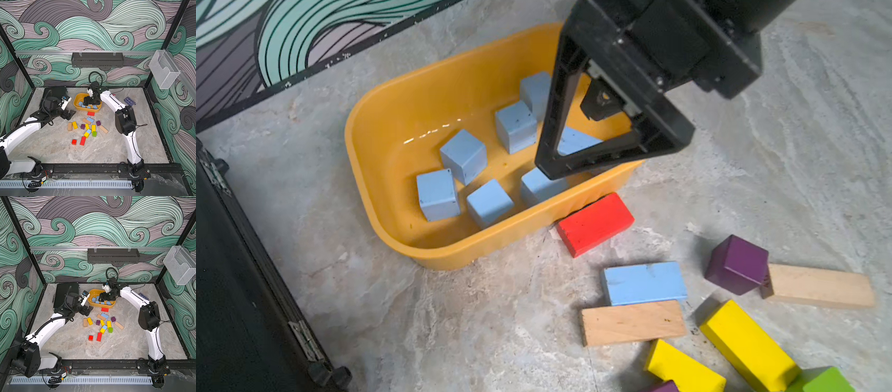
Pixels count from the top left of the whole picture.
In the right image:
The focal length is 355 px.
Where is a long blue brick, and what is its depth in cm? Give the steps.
Position in the image: (644, 283)
Opposite edges: (603, 286), (683, 281)
Apparent span = sqrt((683 - 603)^2 + (286 - 281)^2) = 80 px
Physical span: about 6.4 cm
Distance from the camera = focal length * physical span / apparent span = 355 * 6.4 / 80 = 28.4 cm
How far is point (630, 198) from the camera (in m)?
0.33
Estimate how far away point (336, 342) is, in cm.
28.1
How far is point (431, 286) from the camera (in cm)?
29.9
